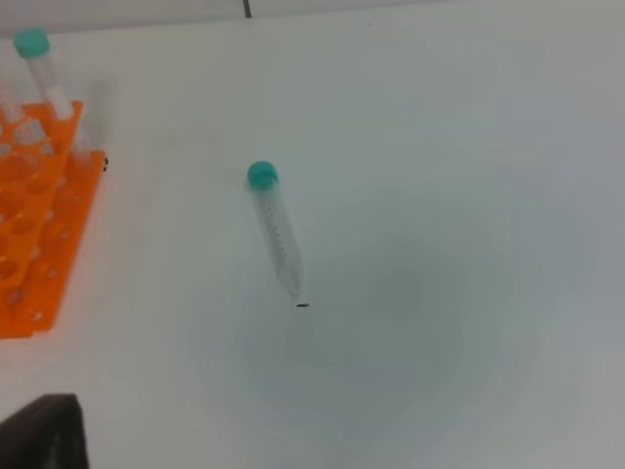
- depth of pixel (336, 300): 46 cm.
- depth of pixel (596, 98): 56 cm.
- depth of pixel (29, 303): 47 cm.
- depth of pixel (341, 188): 53 cm.
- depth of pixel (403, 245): 49 cm.
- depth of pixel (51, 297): 48 cm.
